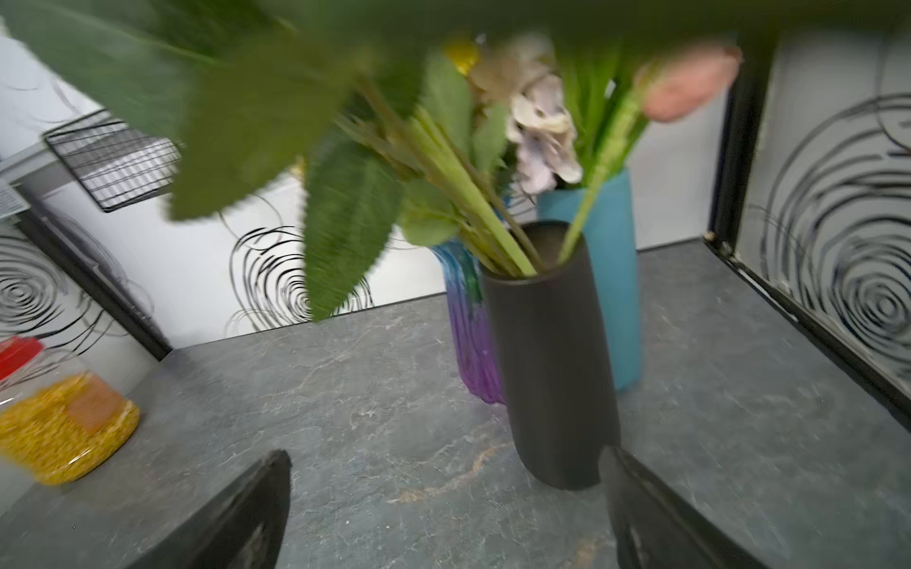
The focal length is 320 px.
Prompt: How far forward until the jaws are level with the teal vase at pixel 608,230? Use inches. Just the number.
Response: 7.1

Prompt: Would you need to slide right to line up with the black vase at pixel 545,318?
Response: Yes.

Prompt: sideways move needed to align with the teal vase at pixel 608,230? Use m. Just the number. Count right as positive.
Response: 0.127

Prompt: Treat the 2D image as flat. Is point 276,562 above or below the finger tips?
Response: Below.

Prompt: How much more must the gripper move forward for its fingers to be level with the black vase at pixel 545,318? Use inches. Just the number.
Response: 4.2

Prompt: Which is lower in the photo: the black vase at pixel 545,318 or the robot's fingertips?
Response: The robot's fingertips.

